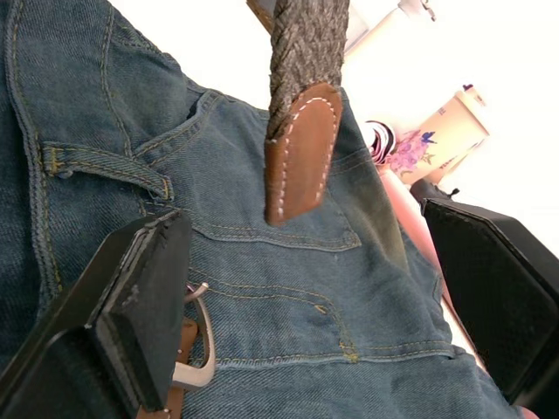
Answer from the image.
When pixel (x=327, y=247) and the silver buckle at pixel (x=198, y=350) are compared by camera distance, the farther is pixel (x=327, y=247).
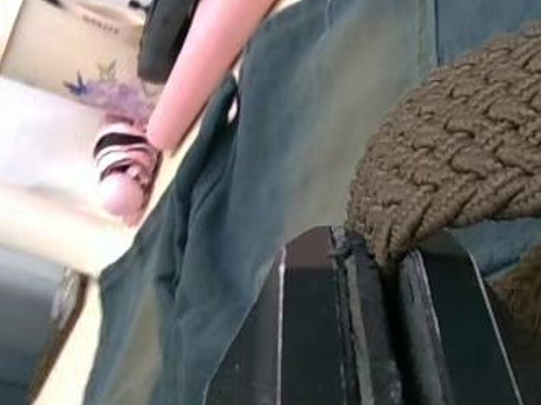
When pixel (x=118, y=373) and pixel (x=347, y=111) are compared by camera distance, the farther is pixel (x=118, y=373).
